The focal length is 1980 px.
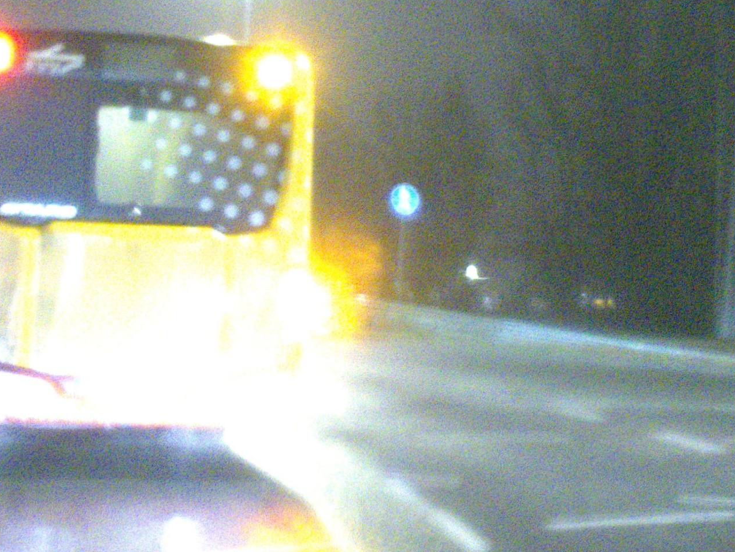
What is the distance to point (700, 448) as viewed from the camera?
17.6m

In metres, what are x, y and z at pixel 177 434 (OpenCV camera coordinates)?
(-1.25, 1.03, 13.00)

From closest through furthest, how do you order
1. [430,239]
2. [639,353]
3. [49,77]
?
[49,77] < [639,353] < [430,239]

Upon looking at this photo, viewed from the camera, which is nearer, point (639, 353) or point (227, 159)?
point (227, 159)

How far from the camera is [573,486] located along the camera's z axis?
46.5ft

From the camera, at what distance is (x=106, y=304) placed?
12856mm

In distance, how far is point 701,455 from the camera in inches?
672

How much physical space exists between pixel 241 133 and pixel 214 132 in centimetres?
18

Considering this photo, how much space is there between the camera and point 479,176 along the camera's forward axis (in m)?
41.7

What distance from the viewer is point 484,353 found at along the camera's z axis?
3027 cm

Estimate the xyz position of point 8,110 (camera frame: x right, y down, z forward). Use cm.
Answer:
(-231, -106, 1274)

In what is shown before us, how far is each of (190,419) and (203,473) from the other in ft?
1.27

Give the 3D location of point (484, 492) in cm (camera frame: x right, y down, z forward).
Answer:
(81, 149, 1370)

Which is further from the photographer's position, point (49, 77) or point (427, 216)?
point (427, 216)

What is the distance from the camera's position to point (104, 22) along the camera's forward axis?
1285 centimetres

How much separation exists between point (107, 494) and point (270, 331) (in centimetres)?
150

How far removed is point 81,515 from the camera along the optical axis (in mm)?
12807

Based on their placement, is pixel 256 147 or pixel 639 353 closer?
pixel 256 147

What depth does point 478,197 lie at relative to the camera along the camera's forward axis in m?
41.7

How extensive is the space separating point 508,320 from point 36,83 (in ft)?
64.0

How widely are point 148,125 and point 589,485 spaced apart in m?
4.08

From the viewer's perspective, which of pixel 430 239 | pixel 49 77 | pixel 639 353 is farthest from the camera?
pixel 430 239

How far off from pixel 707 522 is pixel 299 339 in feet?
9.55
